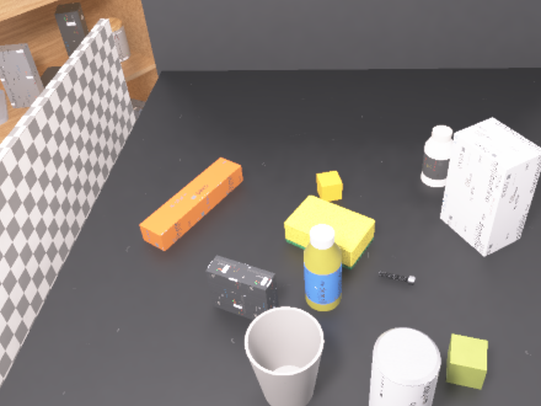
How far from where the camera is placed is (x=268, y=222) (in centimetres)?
88.6

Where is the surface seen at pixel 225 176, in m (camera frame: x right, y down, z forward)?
(-0.074, -0.044, 0.923)

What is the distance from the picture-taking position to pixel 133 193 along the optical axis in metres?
0.962

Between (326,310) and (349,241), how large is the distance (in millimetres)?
103

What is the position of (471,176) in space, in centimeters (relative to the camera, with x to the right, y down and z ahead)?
(27.6, -3.7, 75.8)

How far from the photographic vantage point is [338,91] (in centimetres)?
116.1

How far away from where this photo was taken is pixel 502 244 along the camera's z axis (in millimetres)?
804

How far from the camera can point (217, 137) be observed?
3.507 feet

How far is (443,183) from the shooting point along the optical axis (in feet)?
3.002

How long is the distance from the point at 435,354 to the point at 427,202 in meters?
0.381

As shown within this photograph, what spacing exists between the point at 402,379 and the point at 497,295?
0.279 metres

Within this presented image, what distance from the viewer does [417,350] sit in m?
0.561

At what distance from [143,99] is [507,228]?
4.782ft

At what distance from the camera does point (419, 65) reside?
120.4cm

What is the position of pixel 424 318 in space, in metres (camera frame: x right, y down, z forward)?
(0.202, 0.150, 0.733)

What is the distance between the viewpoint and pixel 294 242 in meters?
0.841
